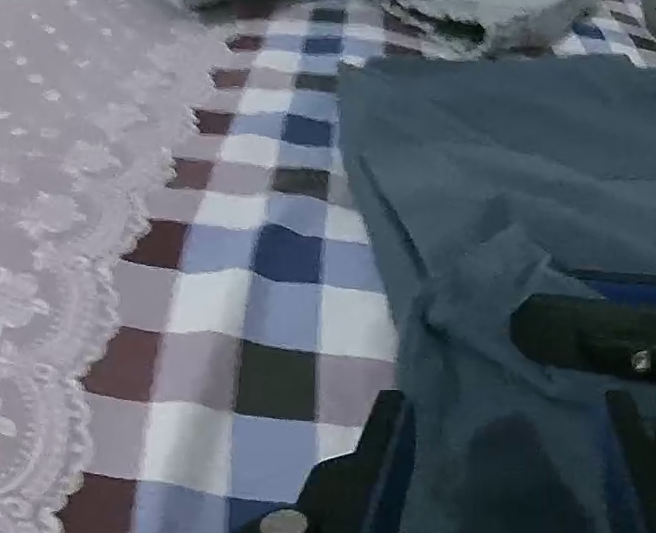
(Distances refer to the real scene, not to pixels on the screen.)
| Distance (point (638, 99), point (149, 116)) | 267 millimetres |
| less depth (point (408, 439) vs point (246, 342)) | point (408, 439) |
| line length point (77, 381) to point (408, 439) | 107 millimetres |
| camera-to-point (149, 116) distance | 280 millimetres |
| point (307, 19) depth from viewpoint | 379 millimetres |
